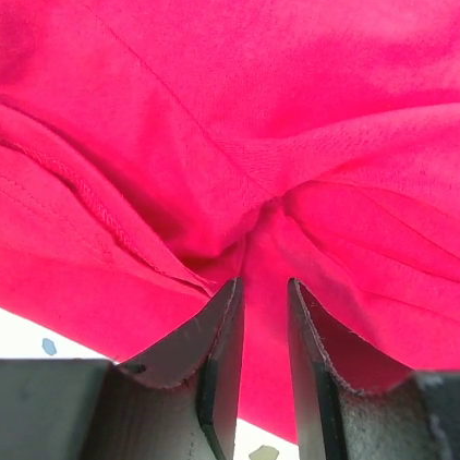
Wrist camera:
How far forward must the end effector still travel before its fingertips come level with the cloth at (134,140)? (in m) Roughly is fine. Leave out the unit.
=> 0.05
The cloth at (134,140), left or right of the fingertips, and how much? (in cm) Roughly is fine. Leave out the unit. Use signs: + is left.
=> +5
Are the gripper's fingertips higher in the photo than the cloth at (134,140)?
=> no
